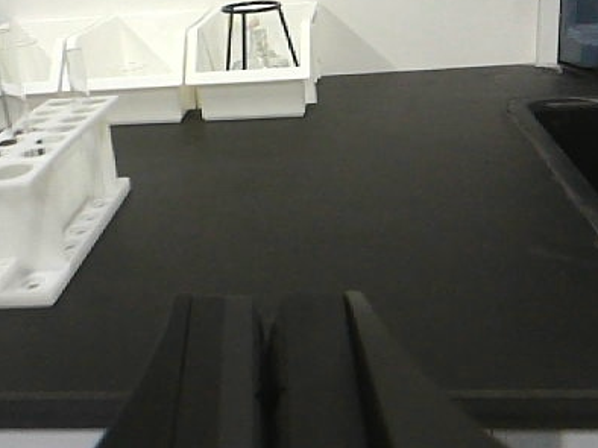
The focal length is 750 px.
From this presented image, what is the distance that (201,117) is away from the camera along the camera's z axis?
0.960 meters

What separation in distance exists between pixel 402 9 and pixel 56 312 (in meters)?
0.741

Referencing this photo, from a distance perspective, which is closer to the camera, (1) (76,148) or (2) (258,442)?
(2) (258,442)

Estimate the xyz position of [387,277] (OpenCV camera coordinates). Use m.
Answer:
(0.063, 0.038, 0.549)

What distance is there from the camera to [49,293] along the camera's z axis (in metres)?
0.543

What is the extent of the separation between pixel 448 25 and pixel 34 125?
2.229ft

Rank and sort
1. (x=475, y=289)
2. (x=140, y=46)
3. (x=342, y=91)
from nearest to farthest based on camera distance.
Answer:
(x=475, y=289) → (x=342, y=91) → (x=140, y=46)

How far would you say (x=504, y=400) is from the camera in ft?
1.404

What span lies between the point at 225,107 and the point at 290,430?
0.868m

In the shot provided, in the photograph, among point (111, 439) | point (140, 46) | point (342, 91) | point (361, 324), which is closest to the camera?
point (111, 439)

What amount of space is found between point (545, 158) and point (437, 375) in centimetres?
37.0

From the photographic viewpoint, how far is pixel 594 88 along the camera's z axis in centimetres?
94.8

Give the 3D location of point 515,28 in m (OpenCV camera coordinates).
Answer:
(0.314, -0.285, 1.088)

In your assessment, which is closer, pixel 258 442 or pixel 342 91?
pixel 258 442

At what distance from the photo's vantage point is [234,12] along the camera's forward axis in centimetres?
94.3

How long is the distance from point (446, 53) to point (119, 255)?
678 millimetres

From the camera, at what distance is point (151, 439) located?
3.41 inches

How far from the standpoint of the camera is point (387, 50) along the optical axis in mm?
1113

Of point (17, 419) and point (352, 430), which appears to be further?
point (17, 419)

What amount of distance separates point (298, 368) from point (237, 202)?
0.594 m

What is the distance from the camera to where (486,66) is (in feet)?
3.633

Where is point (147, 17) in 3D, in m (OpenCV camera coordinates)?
(-0.227, -0.311, 1.102)

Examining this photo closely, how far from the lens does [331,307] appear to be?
0.117 metres
